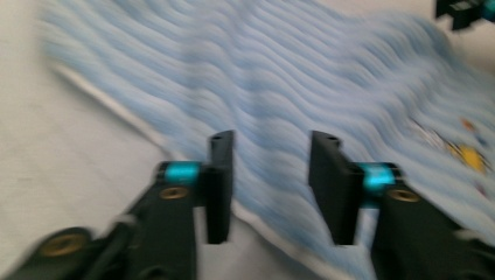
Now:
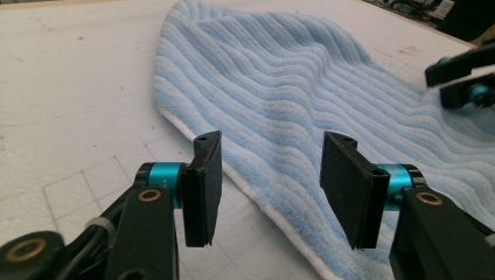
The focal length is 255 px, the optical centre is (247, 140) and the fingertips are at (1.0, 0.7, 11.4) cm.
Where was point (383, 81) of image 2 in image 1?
[314, 15]
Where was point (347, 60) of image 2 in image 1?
out of view
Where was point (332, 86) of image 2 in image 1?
[258, 24]
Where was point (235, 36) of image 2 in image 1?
out of view
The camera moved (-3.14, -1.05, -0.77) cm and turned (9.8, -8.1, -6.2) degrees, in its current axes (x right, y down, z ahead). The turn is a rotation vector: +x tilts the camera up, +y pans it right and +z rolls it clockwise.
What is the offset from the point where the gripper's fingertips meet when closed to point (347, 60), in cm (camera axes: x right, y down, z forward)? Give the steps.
Match in image 1: out of view, so can't triangulate
Estimated depth: about 29.4 cm
Right of the camera = (x - centre x) * depth / focal length = (347 - 247) * 29.4 / 255 = 11.5 cm
Down from the camera = (y - centre y) * depth / focal length = (60 - 140) * 29.4 / 255 = -9.2 cm
From the fingertips = (right, down, depth) - fingertips = (11.5, -9.2, 29.4) - (1.0, 0.7, 11.4) = (10.5, -9.9, 18.0) cm
Between the fingers? no
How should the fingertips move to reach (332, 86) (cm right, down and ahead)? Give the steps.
Match in image 1: (258, 24)
Lens distortion: small
With the camera's turn undone = (258, 24) rotated by (-9.8, 8.1, 6.2) degrees = (303, 75)
Disparity in x = 303 - 332 = -29 px
Pixels from centre = 303 - 247 = 56 px
Depth = (focal length * move right - pixels from centre * move ahead) / disparity = (255 * (-3.14) - 56 * (-0.77)) / (-29) = (-800.7 - (-43.12)) / (-29) = -757.58 / (-29) = 26.1 cm
Right of the camera = (x - centre x) * depth / focal length = (332 - 247) * 26.1 / 255 = 8.7 cm
Down from the camera = (y - centre y) * depth / focal length = (86 - 140) * 26.1 / 255 = -5.5 cm
From the fingertips = (right, down, depth) - fingertips = (8.7, -5.5, 26.1) - (1.0, 0.7, 11.4) = (7.7, -6.2, 14.7) cm
Between the fingers? no
